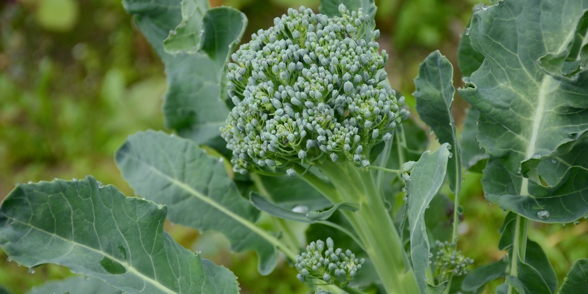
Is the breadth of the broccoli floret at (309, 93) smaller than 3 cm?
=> no
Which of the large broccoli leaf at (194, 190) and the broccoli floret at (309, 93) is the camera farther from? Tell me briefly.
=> That's the large broccoli leaf.
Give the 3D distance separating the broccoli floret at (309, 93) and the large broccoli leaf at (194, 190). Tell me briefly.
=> Estimated: 12 cm.
